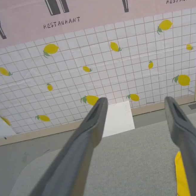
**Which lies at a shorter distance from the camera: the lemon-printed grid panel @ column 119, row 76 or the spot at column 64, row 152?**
The spot at column 64, row 152.

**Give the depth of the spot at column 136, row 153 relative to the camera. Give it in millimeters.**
368mm.

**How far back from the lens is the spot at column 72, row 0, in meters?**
0.652m.

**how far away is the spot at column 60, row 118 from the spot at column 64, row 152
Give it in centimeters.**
99.9cm.

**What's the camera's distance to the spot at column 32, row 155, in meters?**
1.036m.

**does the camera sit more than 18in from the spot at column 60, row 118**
Yes.

